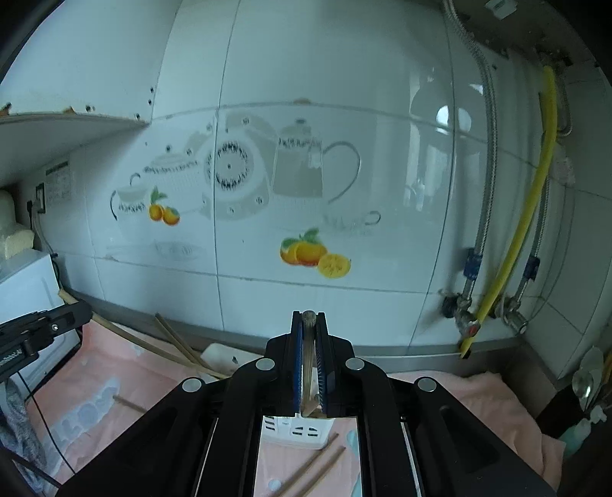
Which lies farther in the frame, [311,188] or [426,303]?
[426,303]

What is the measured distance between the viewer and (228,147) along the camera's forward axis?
279 millimetres

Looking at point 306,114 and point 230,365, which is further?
point 230,365

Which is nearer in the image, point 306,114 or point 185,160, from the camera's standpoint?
point 306,114

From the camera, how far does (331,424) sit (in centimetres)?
25.7

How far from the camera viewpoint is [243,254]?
0.332 meters

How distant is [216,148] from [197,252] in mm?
158

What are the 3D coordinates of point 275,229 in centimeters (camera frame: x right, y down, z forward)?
(-4.1, -4.1, 31.6)

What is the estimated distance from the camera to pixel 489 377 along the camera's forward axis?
32.7 centimetres

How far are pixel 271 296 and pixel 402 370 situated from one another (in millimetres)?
265

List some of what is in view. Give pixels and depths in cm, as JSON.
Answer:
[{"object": "thin metal utensil handle", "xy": [308, 344], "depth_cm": 10.9}, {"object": "pink towel", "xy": [478, 398], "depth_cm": 31.2}]

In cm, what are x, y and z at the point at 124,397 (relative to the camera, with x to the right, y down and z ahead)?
(-35.0, 26.6, 29.5)

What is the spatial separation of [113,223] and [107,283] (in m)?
0.152

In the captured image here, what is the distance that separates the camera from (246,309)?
14.42 inches

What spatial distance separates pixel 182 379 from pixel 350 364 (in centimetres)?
42.5

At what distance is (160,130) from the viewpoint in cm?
26.9

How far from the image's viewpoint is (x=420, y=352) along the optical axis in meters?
0.360

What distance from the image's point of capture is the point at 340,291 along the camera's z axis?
1.124 feet
